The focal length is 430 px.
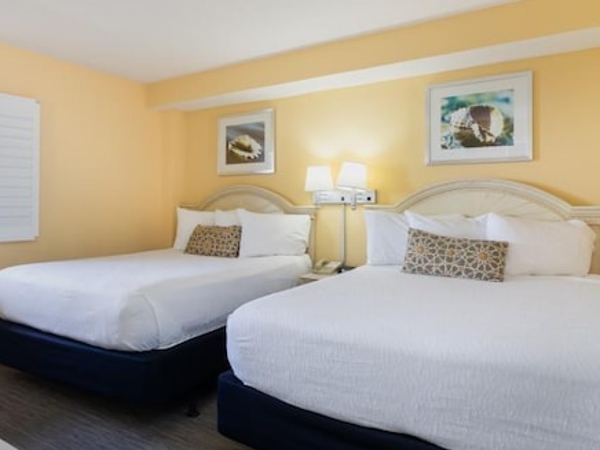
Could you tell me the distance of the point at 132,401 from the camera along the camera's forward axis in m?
2.17

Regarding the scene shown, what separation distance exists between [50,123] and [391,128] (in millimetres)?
2947

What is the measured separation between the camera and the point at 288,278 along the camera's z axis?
3421 mm

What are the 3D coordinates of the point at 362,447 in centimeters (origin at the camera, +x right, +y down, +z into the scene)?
(22, 82, 164)

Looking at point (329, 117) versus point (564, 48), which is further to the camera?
point (329, 117)

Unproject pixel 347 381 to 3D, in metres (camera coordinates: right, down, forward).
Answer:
(0.17, 0.58, 1.64)

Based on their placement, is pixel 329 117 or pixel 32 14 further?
pixel 329 117

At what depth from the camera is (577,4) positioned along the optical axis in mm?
2673

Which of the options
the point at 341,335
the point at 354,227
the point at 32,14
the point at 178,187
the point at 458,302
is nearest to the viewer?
the point at 341,335

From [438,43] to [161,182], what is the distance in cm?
311

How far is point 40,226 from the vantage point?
3467 mm

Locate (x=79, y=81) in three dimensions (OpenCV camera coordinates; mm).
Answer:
(-2056, -1331, 3742)

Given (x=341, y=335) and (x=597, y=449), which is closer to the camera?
(x=597, y=449)

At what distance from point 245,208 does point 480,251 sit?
228 centimetres

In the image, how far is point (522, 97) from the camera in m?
3.21

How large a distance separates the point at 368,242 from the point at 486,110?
4.36 feet

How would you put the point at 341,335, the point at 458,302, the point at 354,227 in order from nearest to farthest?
the point at 341,335 < the point at 458,302 < the point at 354,227

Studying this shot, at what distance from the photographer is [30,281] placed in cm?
256

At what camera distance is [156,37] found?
3.16 metres

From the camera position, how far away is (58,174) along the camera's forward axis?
11.8 ft

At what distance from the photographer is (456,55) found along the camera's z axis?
3.03 metres

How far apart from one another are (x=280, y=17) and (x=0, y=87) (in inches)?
89.6

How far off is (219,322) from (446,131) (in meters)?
2.27
